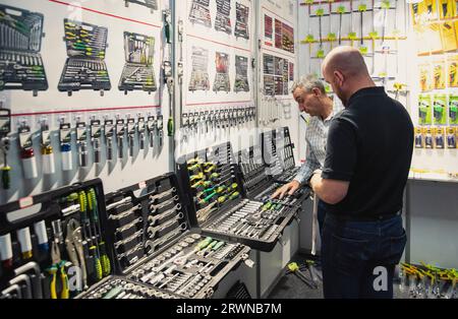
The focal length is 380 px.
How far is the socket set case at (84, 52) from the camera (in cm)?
160.7
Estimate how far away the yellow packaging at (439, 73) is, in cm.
383.2
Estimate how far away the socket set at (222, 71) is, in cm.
288.6
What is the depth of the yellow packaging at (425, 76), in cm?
390.4
